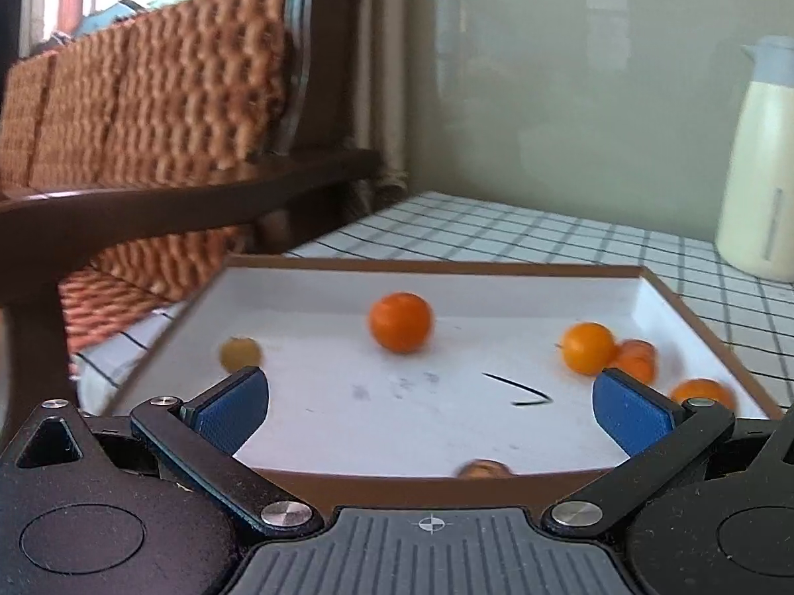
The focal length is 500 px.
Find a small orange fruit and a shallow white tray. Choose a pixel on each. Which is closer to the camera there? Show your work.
Small orange fruit: at (400, 319), depth ≈ 31.7 cm
Shallow white tray: at (353, 408), depth ≈ 27.3 cm
Comparison: 27.3 < 31.7
Answer: shallow white tray
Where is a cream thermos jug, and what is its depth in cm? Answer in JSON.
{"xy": [776, 199], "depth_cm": 43.4}
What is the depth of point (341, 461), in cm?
23.2
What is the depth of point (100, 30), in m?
0.89
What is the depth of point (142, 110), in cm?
77.1
